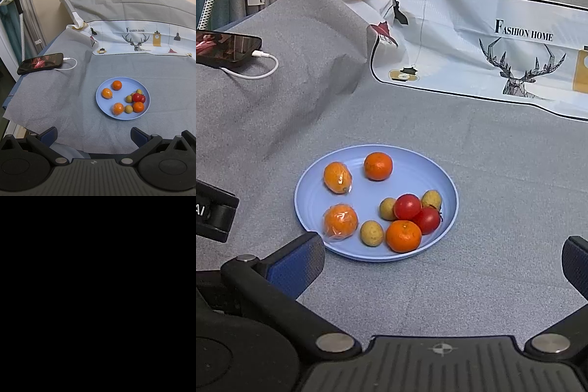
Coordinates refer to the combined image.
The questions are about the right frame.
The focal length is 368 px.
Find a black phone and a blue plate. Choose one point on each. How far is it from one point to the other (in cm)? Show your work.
Black phone: at (208, 47), depth ≈ 38.7 cm
Blue plate: at (309, 198), depth ≈ 42.5 cm
Gap across the image ≈ 23.7 cm
Depth gap = 42.5 − 38.7 = 3.8 cm
Straight-line distance = √(gap across the image² + depth gap²) = √(23.7² + 3.8²) = 24.0 cm
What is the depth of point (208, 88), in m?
0.35
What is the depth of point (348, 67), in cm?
59.9
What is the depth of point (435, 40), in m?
0.78
